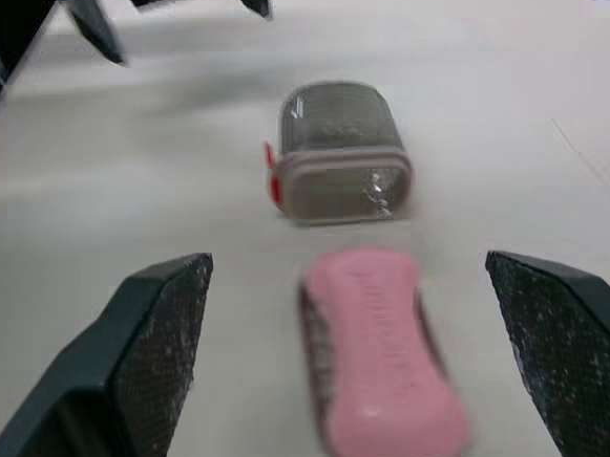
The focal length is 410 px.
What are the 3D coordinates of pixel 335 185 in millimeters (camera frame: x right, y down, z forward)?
(16, -23, 218)

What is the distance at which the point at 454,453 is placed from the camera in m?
0.132

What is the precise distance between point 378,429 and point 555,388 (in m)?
0.082

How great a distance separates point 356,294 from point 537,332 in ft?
0.339

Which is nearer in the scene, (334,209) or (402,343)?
(402,343)

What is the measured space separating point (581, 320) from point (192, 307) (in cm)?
7.3

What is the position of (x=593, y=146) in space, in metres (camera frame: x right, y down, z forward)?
(0.189, -0.054, 0.264)

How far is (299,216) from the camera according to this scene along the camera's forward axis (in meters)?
0.224

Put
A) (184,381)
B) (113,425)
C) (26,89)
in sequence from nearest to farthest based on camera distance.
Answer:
(113,425) < (184,381) < (26,89)

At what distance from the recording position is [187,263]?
0.087 meters

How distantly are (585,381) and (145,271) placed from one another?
8.0 cm

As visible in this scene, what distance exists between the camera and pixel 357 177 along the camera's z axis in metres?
0.217

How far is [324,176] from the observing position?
8.45 inches

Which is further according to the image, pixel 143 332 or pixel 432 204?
pixel 432 204

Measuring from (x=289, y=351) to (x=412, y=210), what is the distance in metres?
0.112

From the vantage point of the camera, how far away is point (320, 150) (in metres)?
0.215

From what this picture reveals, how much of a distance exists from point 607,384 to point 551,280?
0.020 metres

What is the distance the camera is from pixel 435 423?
0.453 ft

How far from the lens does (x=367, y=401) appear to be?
0.148 meters

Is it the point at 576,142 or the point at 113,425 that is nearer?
the point at 113,425

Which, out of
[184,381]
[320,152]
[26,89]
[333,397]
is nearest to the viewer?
[184,381]

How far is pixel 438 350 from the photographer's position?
0.519 feet

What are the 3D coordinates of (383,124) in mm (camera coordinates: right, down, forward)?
(46, -61, 241)
